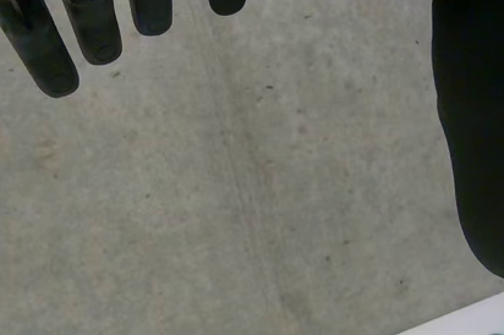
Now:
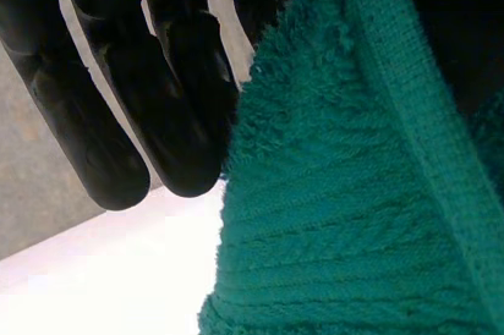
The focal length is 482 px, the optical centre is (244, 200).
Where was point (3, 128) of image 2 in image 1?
out of view
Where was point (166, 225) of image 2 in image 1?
out of view
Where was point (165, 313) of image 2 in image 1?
out of view
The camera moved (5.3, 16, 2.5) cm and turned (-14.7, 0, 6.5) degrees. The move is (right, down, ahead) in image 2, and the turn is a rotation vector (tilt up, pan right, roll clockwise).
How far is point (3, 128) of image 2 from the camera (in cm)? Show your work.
Match in image 1: out of view, so can't triangulate
Depth by eye ≈ 63.8 cm
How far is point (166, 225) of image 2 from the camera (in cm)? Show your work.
Match in image 1: out of view, so can't triangulate
Depth by eye ≈ 54.7 cm
